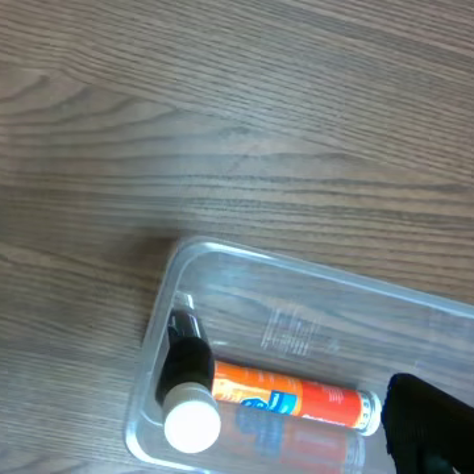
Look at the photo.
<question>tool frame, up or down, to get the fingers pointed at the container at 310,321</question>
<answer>In the gripper's own frame, the vertical direction toward the container at 310,321 is down.</answer>
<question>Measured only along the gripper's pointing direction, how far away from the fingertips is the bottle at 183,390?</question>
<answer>0.092 m forward.</answer>
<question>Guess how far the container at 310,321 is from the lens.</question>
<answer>The camera is 0.343 m from the container at 310,321.</answer>
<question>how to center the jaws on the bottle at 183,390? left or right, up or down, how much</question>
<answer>0.003 m right and 0.095 m down to line up with the bottle at 183,390.</answer>
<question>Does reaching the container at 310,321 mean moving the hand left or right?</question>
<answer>Right, I think.</answer>
